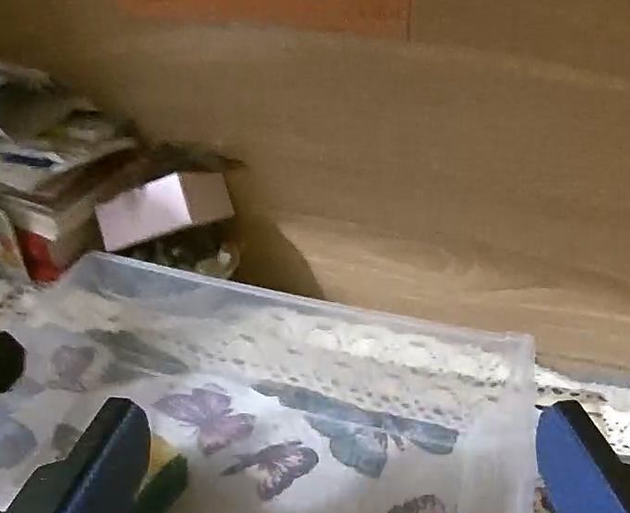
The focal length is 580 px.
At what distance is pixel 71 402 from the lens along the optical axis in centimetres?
32.1

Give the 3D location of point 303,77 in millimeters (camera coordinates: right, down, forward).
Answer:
(-8, -117, 366)

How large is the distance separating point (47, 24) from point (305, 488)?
0.388 m

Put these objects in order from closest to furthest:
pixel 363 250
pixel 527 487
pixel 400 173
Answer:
pixel 527 487
pixel 400 173
pixel 363 250

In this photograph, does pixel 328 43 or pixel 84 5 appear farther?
pixel 84 5

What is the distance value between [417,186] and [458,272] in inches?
2.77

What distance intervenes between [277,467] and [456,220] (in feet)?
0.658

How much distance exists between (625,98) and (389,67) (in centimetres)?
15.0

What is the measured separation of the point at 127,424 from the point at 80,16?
1.273ft

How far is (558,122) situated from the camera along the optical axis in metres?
0.328

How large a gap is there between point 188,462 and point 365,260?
19.6 cm

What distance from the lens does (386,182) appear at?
38.4 cm

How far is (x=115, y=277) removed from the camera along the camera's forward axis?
331 mm

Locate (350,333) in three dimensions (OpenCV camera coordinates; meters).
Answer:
(0.020, 0.043, 0.319)

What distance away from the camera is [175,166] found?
14.21 inches

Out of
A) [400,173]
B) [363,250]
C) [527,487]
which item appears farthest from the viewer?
[363,250]

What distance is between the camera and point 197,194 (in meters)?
0.373

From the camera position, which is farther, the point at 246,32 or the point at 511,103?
the point at 246,32

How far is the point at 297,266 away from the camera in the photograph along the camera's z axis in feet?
1.433

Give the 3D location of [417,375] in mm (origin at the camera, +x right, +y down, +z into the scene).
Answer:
(63, 74, 349)

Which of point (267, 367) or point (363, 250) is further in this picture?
point (363, 250)

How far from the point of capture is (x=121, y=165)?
1.292 ft

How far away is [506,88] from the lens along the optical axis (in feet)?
1.077
